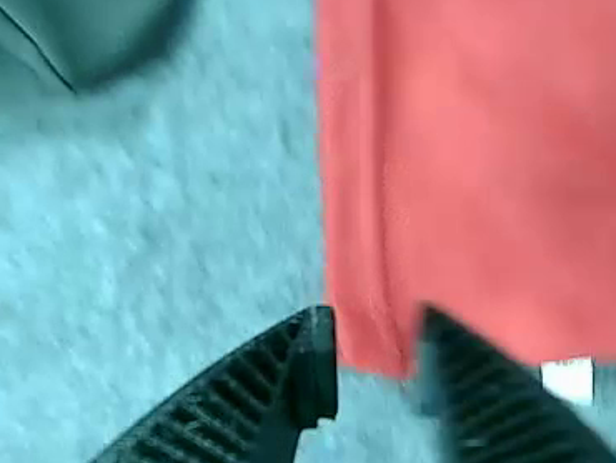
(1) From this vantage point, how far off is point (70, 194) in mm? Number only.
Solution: 250
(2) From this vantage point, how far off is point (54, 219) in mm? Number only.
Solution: 250
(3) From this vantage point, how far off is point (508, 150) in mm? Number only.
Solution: 229
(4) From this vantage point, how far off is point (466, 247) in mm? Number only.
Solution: 231
